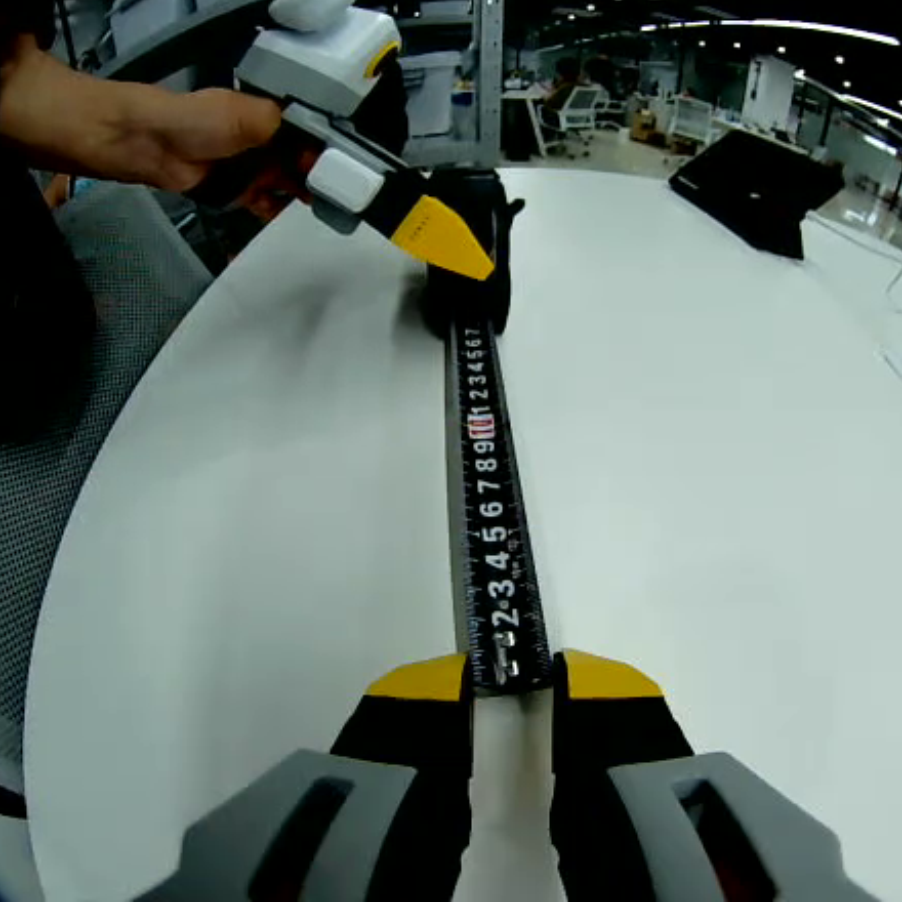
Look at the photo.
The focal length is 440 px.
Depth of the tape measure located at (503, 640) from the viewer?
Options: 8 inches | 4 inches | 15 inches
4 inches
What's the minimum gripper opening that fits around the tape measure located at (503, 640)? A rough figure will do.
1 inch
